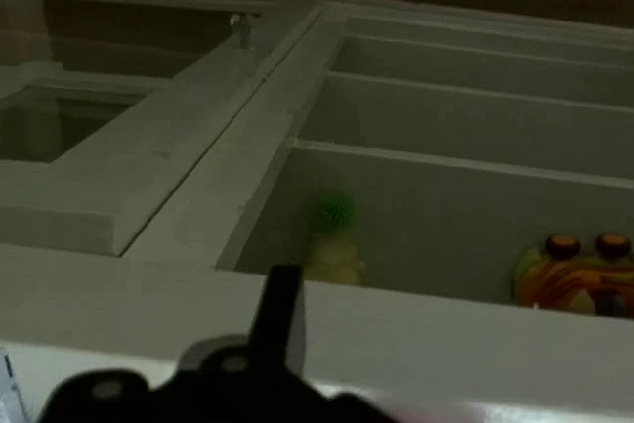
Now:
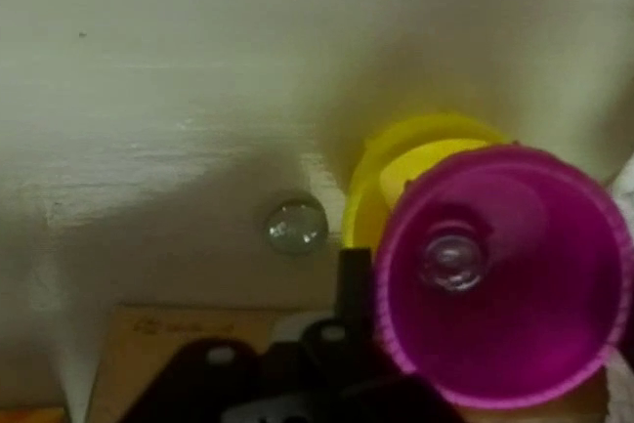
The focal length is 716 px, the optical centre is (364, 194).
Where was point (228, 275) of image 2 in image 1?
out of view
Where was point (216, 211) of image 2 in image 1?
out of view
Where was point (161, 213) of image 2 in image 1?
out of view
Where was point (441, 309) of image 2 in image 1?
out of view
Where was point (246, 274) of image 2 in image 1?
out of view
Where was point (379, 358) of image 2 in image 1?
on the gripper
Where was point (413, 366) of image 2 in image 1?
on the gripper
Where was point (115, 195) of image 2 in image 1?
out of view
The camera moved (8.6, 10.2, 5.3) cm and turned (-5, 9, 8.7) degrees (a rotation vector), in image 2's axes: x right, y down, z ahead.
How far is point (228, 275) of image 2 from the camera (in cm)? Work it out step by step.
Match in image 1: out of view, so can't triangulate
Depth ≈ 23.2 cm
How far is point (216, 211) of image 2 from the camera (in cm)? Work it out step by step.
Match in image 1: out of view, so can't triangulate
Depth ≈ 22.1 cm
